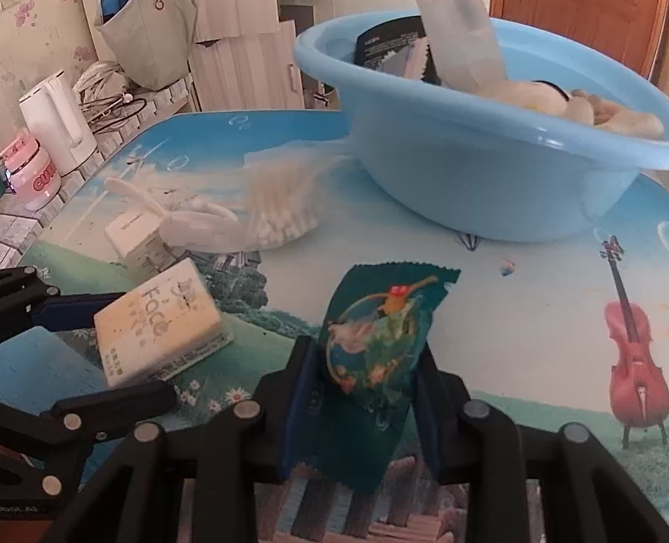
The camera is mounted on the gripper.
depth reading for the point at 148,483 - 2.1 in.
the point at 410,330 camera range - 4.1 in.
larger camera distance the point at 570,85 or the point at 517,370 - The point at 570,85.
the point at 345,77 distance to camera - 4.4 in.
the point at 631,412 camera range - 4.1 in.
